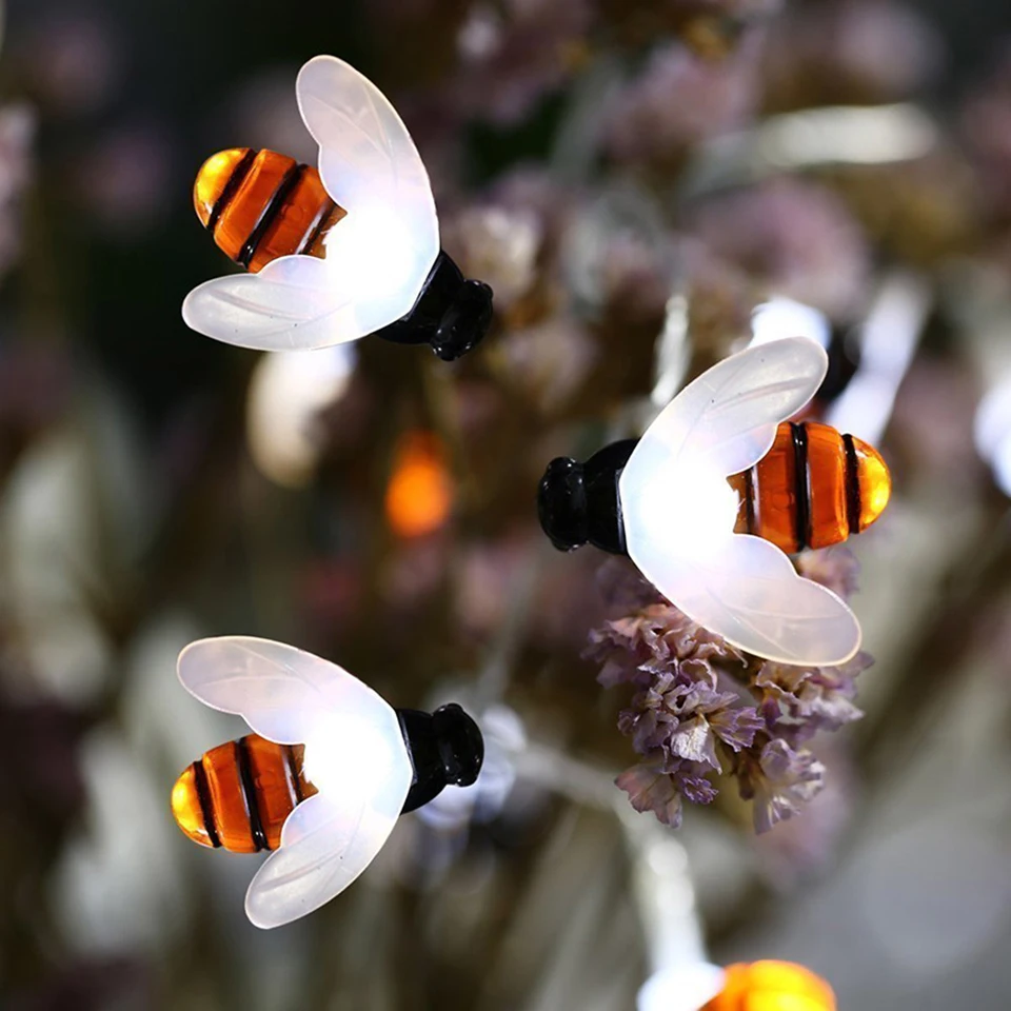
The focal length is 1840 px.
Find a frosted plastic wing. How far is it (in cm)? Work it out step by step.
Position in the image: (371, 189)
Edge pixels: (331, 56), (404, 313)
Span in the image = √((404 − 331)² + (313 − 56)²) = 267 px
Physical span ≈ 2.4 cm
Depth = focal length × physical span ÷ span in the image = 1840 × 2.4 ÷ 267 = 16.5 cm
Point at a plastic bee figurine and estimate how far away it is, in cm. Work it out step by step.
Position in the image: (725, 514)
Edge pixels: (554, 460), (841, 539)
Span in the image = √((841 − 554)² + (539 − 460)²) = 298 px
Physical span ≈ 2.7 cm
Depth = focal length × physical span ÷ span in the image = 1840 × 2.7 ÷ 298 = 16.7 cm
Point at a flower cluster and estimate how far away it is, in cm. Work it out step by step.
Position in the image: (720, 708)
Edge pixels: (600, 682), (857, 718)
Span in the image = √((857 − 600)² + (718 − 682)²) = 260 px
Physical span ≈ 2.4 cm
Depth = focal length × physical span ÷ span in the image = 1840 × 2.4 ÷ 260 = 17.0 cm
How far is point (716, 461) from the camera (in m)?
0.16
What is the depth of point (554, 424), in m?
0.25
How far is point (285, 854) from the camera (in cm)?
16.8
